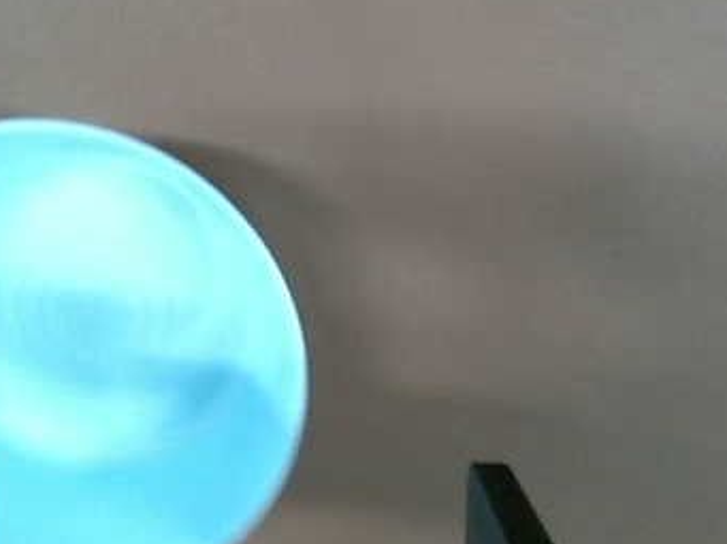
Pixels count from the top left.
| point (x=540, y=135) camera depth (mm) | 222 |
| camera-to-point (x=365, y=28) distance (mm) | 211 |
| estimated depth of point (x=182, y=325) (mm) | 226 |
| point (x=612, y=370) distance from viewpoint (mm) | 242 |
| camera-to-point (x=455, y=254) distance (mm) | 229 |
